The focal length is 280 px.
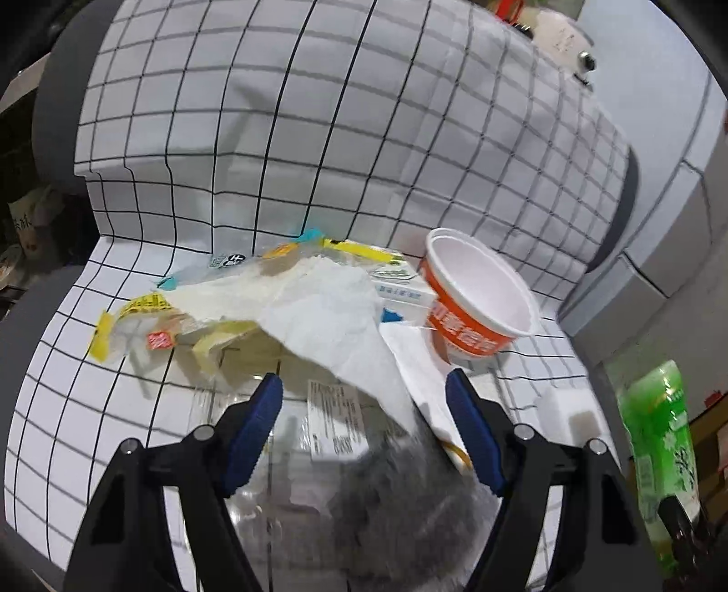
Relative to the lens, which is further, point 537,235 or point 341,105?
point 537,235

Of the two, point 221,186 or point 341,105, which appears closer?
point 341,105

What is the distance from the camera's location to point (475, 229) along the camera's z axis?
11.62 inches

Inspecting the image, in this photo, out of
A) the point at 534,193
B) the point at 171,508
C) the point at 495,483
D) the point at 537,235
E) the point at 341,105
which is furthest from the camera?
the point at 537,235

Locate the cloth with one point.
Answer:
(401,495)

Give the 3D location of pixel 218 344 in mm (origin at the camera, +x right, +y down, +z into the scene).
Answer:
(-82, 21, 142)

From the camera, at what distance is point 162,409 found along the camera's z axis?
15.5 centimetres

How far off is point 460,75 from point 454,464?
0.987 ft

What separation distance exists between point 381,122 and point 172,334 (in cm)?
22.3

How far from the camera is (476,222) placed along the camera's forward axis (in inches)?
11.33

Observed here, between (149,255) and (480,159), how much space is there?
0.366m

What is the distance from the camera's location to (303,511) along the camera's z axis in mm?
136

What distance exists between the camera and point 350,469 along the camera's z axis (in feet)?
0.535

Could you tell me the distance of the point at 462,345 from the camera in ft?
0.780

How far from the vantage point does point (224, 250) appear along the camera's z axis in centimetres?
26.6

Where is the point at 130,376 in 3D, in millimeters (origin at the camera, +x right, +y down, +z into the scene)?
(-185, 55, 161)

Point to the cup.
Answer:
[477,300]

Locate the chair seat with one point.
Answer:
(68,364)

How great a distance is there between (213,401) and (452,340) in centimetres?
20.1

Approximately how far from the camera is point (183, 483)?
44 millimetres
